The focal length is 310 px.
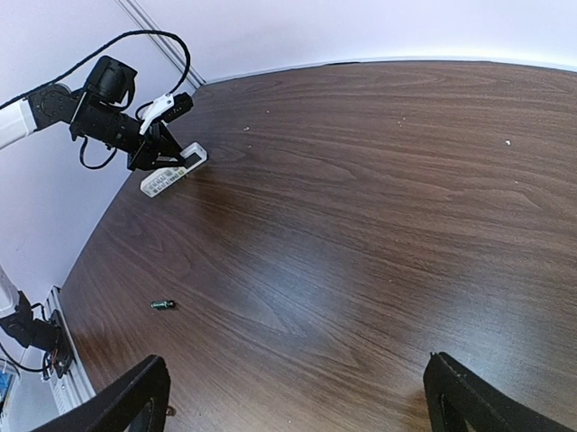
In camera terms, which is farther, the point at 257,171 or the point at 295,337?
the point at 257,171

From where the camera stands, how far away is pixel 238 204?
0.42 meters

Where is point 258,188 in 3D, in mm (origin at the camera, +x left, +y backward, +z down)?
(48, -420, -35)

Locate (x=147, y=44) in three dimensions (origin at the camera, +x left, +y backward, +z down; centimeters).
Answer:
(41.1, -70.6, -48.1)

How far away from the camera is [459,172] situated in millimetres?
284

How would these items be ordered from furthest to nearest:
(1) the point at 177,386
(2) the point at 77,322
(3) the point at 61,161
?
(3) the point at 61,161, (2) the point at 77,322, (1) the point at 177,386

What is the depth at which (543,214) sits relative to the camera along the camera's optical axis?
0.22m

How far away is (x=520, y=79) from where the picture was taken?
300mm

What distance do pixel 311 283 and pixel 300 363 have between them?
0.08 m

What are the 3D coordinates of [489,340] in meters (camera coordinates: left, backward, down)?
(-0.156, -0.192, 0.100)

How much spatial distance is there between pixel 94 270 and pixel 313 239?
506mm

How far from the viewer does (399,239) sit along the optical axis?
281 mm

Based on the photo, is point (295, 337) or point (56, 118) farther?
point (56, 118)

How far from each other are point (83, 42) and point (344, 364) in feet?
2.88

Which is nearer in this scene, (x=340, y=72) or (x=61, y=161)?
(x=340, y=72)

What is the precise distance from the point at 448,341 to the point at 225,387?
0.22 m

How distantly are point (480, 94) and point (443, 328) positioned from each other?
0.29m

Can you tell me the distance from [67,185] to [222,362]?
0.63m

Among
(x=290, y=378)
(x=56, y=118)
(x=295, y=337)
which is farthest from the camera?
(x=56, y=118)

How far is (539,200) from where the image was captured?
0.733 ft

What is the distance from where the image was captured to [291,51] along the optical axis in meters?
0.57

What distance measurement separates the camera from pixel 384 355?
0.23 metres

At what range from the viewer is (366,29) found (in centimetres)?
43.9
